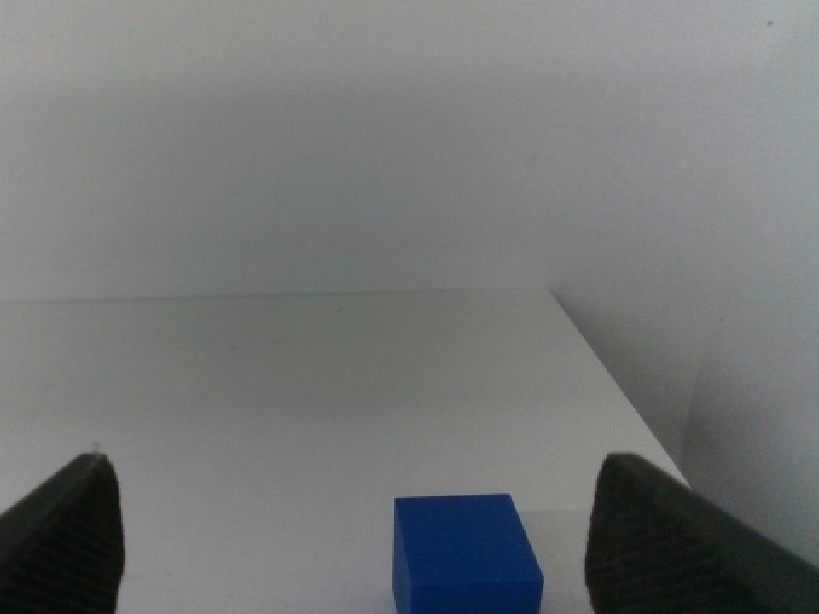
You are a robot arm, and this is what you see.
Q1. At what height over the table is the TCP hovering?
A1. ~18.8 cm

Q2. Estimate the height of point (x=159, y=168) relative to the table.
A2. ~11.5 cm

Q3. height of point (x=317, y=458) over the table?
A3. ~0.0 cm

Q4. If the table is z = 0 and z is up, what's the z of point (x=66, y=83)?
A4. ~18.1 cm

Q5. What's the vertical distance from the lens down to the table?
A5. ~26.7 cm

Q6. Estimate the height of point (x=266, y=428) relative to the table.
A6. ~0.0 cm

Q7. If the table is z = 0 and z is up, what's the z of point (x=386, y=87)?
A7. ~17.4 cm

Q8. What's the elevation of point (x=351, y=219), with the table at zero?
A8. ~6.9 cm

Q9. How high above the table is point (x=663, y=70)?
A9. ~18.3 cm

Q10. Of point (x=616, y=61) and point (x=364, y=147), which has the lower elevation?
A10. Point (x=364, y=147)

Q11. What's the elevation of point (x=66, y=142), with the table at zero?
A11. ~13.6 cm

